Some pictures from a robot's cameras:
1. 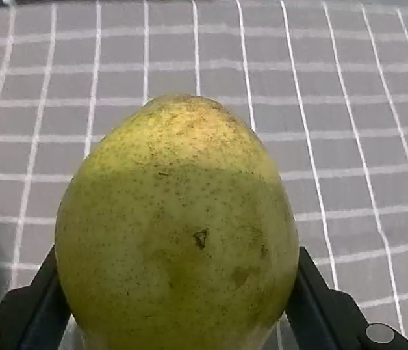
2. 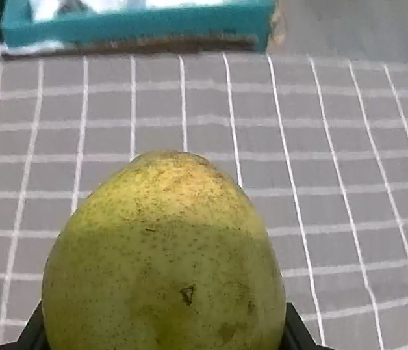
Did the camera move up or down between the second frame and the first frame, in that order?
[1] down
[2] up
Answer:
1
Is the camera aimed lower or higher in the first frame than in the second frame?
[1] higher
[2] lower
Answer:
2
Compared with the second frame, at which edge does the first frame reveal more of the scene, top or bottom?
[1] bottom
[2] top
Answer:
1
